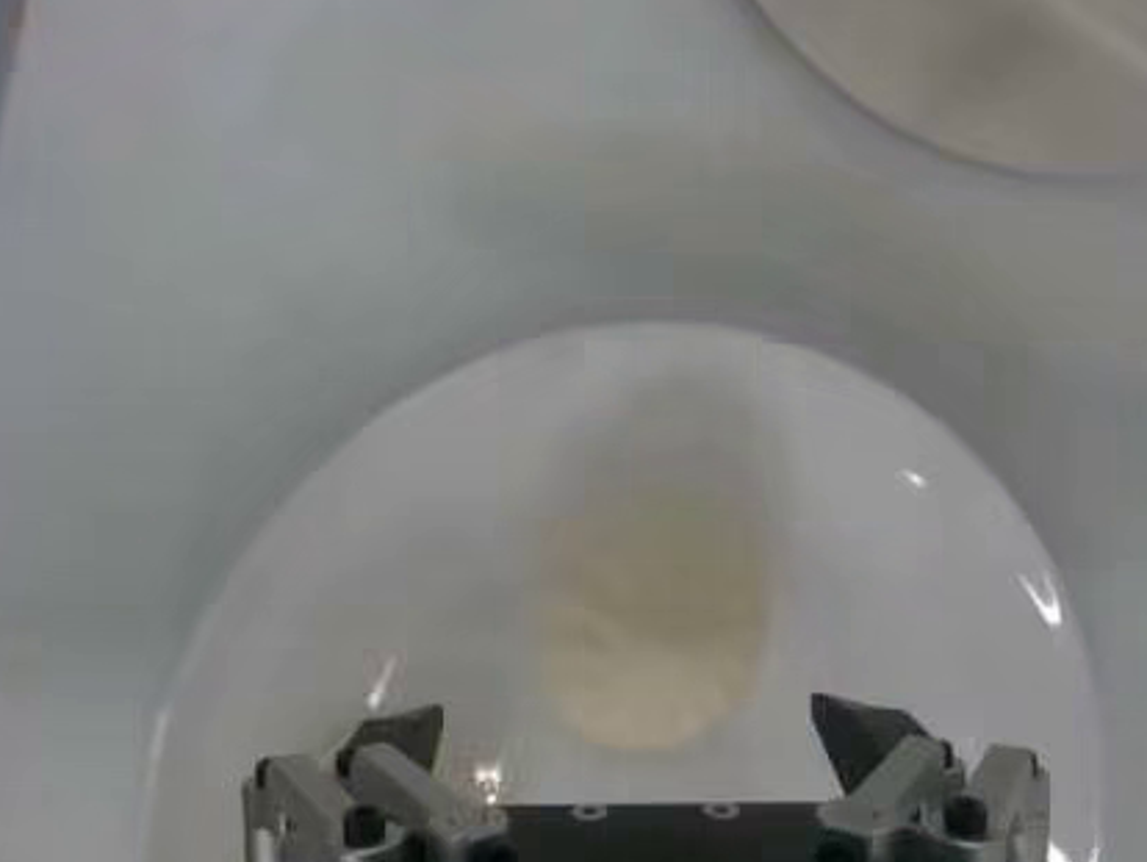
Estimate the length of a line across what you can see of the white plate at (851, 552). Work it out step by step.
True size ≈ 28.9 cm
Opposite edges: (187, 663), (1087, 663)
Size in pixels = 1087 - 187 = 900 px
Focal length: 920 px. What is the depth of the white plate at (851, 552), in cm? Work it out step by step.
Distance = focal length × true size / size in pixels = 920 × 28.9 / 900 = 29.5 cm
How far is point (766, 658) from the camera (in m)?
0.306
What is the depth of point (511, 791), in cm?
28.8
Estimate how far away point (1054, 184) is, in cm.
33.5
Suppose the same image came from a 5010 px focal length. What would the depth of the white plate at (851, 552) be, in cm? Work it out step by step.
Distance = focal length × true size / size in pixels = 5010 × 28.9 / 900 = 160.9 cm
